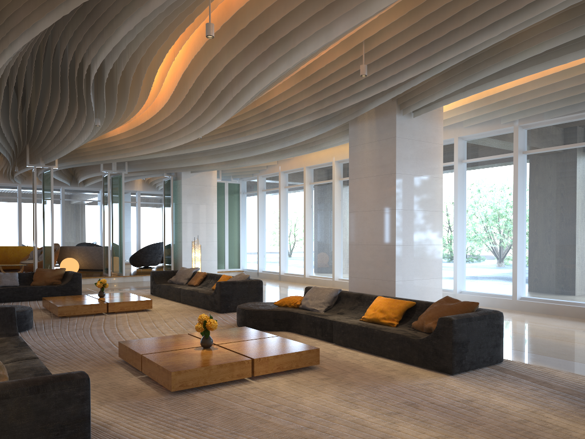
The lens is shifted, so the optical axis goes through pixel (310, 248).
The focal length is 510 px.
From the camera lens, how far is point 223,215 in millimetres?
17918

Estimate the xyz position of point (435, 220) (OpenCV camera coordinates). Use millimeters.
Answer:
(2317, -526, 9392)

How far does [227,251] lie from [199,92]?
9872 mm

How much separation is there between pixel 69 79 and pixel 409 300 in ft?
28.3

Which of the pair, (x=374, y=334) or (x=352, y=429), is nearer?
(x=352, y=429)

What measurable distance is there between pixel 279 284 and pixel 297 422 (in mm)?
11351

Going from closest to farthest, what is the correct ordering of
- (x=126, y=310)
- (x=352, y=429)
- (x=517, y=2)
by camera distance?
1. (x=352, y=429)
2. (x=517, y=2)
3. (x=126, y=310)

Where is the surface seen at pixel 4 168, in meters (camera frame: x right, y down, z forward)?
(-10.34, -2.70, 17.16)

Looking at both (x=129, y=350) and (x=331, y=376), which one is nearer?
(x=331, y=376)

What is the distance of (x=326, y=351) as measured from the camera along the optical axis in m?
6.08

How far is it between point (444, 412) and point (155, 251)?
17.0 meters

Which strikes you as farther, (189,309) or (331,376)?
(189,309)

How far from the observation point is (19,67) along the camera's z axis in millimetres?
9201

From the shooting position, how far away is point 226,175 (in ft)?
59.1

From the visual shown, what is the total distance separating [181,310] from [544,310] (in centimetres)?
667

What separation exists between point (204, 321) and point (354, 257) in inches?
192

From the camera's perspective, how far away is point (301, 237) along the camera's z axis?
618 inches

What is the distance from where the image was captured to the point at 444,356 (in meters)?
5.05

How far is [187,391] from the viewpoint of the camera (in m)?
4.52

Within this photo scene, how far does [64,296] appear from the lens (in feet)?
32.5

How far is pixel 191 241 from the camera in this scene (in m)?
16.7

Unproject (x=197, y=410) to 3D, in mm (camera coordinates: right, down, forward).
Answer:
(-892, 1282, 4012)

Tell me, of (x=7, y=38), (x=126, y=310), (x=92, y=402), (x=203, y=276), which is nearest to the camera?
(x=92, y=402)
